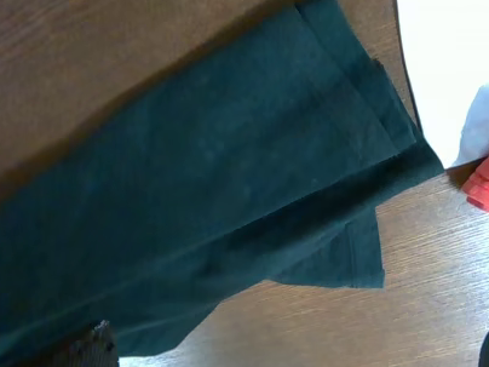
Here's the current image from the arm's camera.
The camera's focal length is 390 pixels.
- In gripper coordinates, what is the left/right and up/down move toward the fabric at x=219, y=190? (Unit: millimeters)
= left 60, down 45
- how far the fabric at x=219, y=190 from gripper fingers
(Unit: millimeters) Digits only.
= 213
